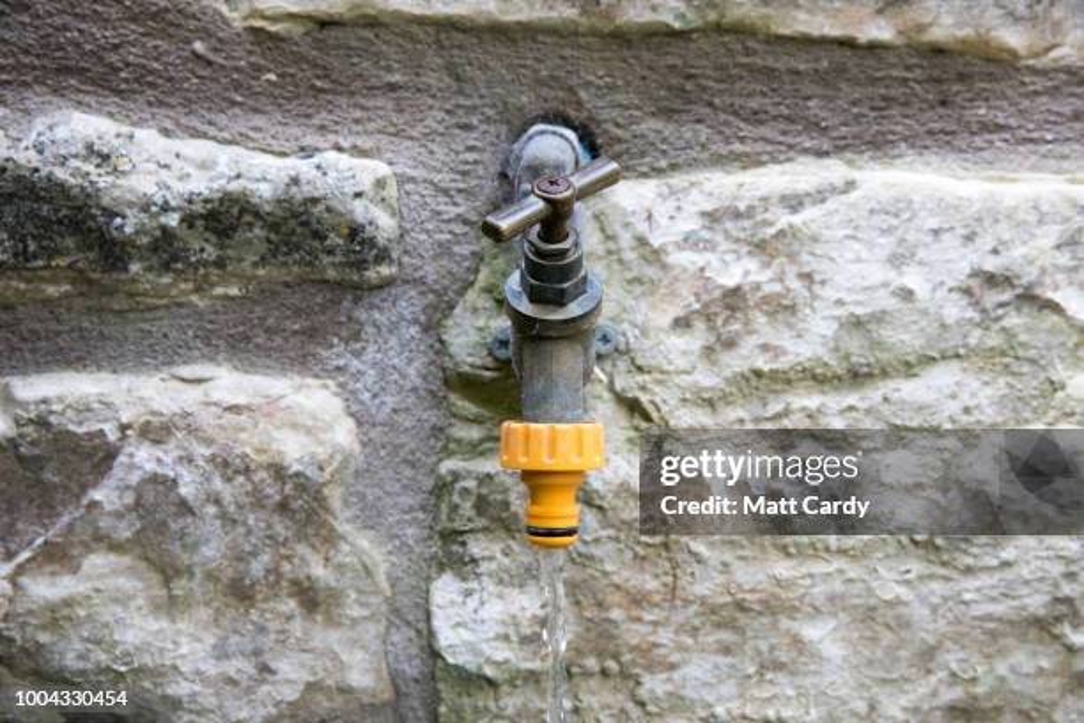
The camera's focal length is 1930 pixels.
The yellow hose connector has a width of 3.4 centimetres.
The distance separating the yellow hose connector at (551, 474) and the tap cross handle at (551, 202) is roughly 9.3 centimetres.
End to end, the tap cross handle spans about 4.9 centimetres.
